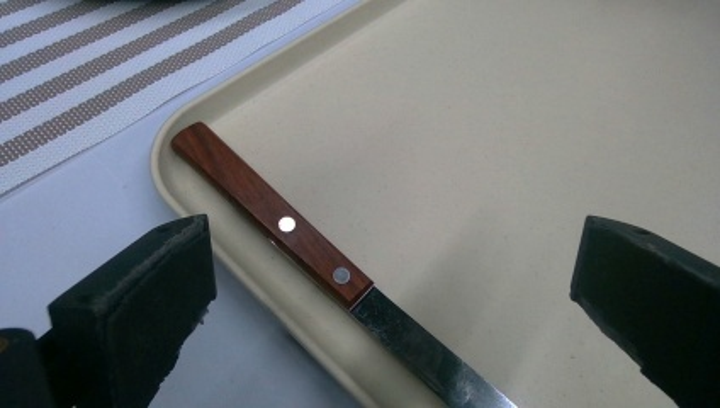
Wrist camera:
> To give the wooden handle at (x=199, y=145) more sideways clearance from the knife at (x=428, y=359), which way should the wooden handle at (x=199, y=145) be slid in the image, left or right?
left
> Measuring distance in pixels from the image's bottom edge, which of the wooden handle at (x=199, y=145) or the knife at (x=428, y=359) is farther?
the wooden handle
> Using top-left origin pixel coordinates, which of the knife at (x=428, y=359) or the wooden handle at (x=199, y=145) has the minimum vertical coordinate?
the wooden handle
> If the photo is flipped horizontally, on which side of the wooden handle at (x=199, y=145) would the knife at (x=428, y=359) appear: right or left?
left
